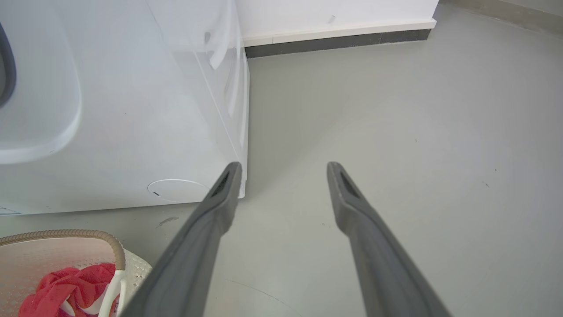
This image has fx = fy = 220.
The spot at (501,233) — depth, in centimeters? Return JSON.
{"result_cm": 40.5}
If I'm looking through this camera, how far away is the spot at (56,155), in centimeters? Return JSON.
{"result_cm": 29.8}
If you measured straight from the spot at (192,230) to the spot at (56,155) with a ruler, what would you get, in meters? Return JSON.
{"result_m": 0.372}
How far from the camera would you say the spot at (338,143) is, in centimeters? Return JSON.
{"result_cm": 56.4}
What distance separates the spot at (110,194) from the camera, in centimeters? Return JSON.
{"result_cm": 41.2}
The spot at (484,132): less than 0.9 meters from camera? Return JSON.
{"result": true}
